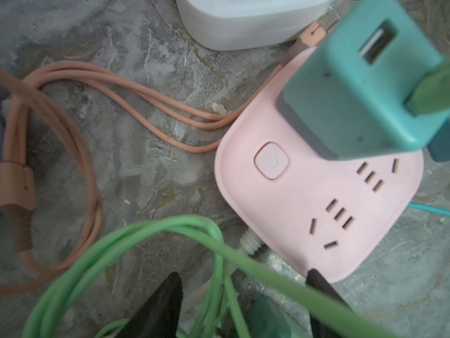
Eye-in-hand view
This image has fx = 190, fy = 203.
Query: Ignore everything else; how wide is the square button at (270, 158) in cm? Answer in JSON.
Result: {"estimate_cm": 1.5}
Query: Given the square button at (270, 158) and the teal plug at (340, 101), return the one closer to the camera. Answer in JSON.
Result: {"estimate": "teal plug"}
